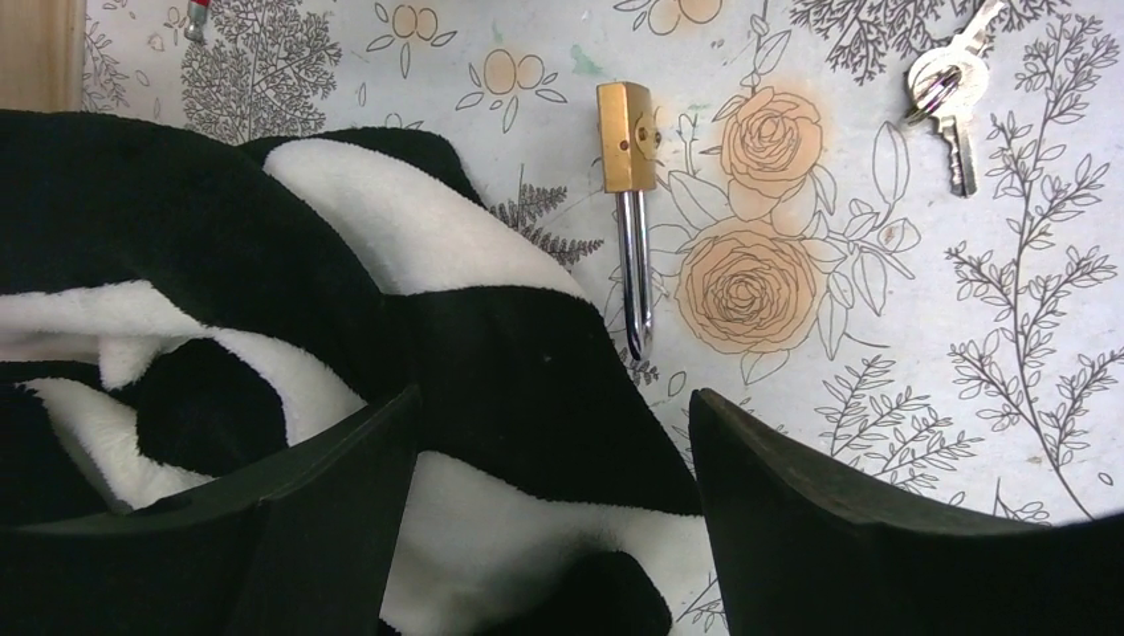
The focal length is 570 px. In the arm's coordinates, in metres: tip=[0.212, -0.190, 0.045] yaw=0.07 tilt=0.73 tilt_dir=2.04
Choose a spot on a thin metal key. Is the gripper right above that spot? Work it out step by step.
Thin metal key: at (947, 105)
Spot straight below the gripper: (556, 395)
Gap right in the image ≈ 0.088 m
Gap up in the image ≈ 0.074 m
Image right, in the arm's axes = (cos(yaw), sin(yaw)) = (cos(0.07), sin(0.07)) = (0.998, 0.070)
Image up, in the arm's axes = (-sin(yaw), cos(yaw)) = (-0.070, 0.998)
Move = gap right × image right + gap up × image up = 0.088 × (0.998, 0.070) + 0.074 × (-0.070, 0.998) = (0.083, 0.080) m
Goal = tip + move = (0.212, -0.190) + (0.083, 0.080) = (0.295, -0.110) m
Distance to move = √(0.083² + 0.080²) = 0.115 m
Lined up (within 0.02 m)? 0.115 ≥ 0.02, so no
